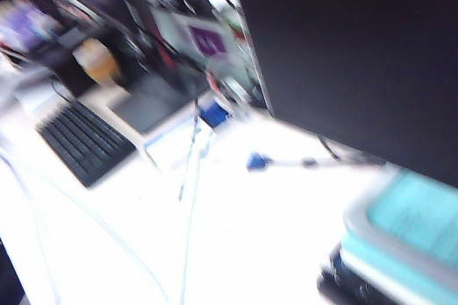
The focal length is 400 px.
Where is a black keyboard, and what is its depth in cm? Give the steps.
Pixel: (89, 146)
Edge pixels: (62, 159), (105, 122)
Apparent size = √((105 - 62)² + (159 - 122)²) = 57 px
Real size ≈ 13.6 cm
Depth = focal length × real size / apparent size = 400 × 13.6 / 57 = 95.4 cm
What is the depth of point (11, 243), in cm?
83.9
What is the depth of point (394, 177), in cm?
49.0
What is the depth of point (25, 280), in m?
0.748
